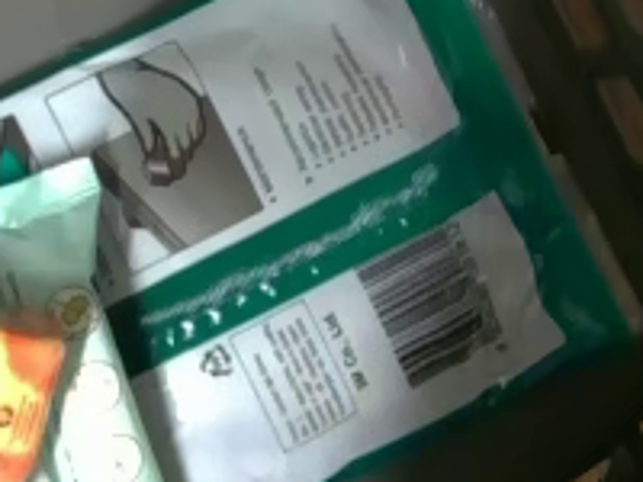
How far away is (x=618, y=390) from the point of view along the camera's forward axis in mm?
315

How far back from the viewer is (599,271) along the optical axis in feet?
1.024

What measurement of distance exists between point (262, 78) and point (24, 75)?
0.207ft

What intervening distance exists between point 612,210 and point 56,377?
16.9cm

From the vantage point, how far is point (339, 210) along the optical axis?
11.23 inches

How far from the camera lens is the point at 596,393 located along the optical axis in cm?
31.4

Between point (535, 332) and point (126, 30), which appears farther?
point (535, 332)

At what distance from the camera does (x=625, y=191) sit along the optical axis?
1.028 ft

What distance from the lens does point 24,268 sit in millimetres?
240

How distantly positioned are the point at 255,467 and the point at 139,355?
4.3 cm

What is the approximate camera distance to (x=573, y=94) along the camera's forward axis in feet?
1.014

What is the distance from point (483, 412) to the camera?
30.6 centimetres

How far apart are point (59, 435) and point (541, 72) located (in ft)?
0.544

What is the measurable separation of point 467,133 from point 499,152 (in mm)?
11

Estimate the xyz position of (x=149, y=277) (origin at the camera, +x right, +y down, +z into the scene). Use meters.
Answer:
(-0.045, 0.010, 0.271)

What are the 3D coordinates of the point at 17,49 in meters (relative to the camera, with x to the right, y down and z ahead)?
(-0.080, -0.050, 0.264)

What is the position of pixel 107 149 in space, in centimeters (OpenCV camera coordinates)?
(-5.5, -2.4, 26.5)

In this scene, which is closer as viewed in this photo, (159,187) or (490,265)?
(159,187)

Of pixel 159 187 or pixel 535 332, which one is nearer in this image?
pixel 159 187

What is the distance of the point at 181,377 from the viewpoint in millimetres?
276
